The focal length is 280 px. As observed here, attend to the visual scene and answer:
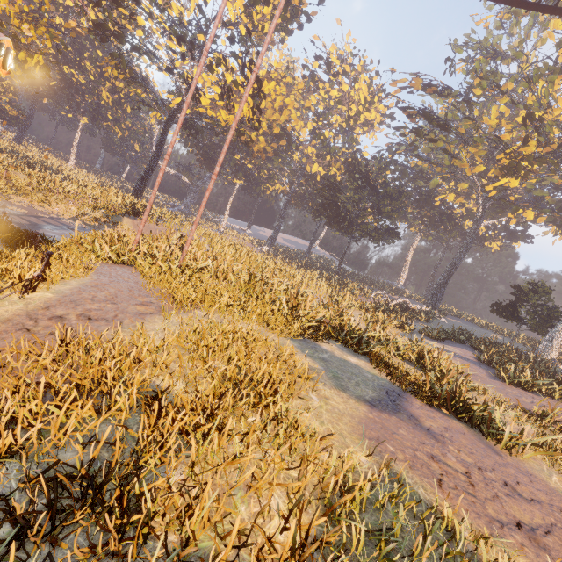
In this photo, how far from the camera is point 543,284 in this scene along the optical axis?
2362 centimetres

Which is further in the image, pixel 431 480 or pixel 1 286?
pixel 1 286

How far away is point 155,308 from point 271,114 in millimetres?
35809

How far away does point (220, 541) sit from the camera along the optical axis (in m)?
2.51

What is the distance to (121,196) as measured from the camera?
26.5m

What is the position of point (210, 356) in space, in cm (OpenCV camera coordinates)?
(-128, 136, 510)

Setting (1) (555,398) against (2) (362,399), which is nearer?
(2) (362,399)

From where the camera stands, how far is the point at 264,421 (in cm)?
402

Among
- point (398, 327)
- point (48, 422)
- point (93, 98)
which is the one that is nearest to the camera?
point (48, 422)

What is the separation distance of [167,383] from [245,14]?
3742 cm

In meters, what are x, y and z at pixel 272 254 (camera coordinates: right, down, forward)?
(-1.43, -4.59, 48.12)

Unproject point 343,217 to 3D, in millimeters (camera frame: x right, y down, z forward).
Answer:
(8232, -8347, 36844)

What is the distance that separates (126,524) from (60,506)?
2.64ft

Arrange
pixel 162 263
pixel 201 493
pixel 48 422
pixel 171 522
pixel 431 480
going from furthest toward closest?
pixel 162 263, pixel 431 480, pixel 48 422, pixel 201 493, pixel 171 522

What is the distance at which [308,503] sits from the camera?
3.02 meters

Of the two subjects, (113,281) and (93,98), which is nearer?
(113,281)

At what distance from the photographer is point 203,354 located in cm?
504

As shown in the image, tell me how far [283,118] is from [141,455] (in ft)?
125

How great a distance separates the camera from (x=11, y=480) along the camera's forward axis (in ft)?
8.71

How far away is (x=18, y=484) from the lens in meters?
2.48

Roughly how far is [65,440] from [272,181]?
53.3 metres

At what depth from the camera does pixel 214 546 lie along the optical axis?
2.27m

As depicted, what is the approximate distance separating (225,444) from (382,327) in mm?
12049
